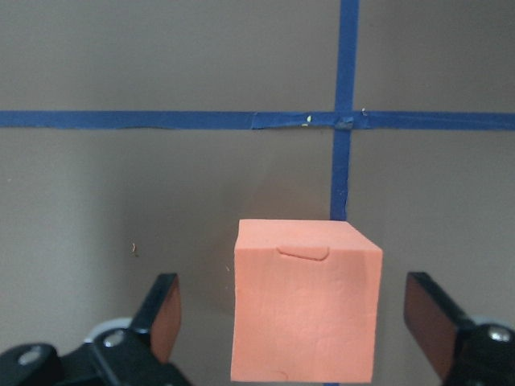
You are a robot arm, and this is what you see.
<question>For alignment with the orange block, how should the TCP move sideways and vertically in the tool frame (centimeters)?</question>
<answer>0.7 cm right, then 0.5 cm up</answer>
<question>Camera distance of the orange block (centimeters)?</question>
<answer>Roughly 15.5 cm</answer>
